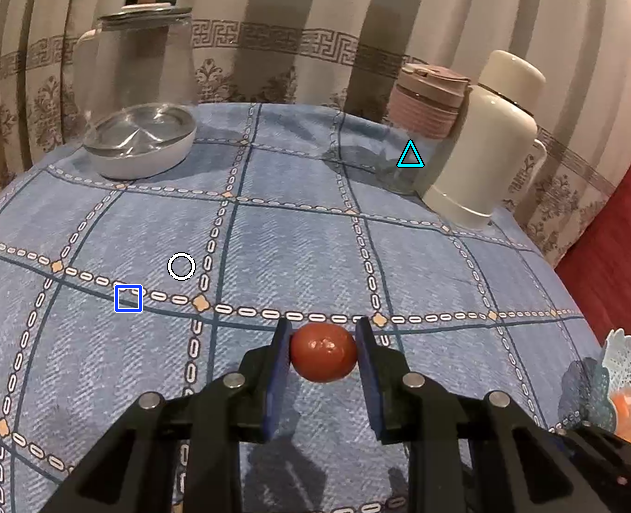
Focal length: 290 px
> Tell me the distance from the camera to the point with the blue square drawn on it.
approx. 0.162 m
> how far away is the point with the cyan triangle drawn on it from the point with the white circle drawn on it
approx. 0.318 m
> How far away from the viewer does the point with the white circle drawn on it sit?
approx. 0.193 m
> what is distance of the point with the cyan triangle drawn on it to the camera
approx. 0.359 m
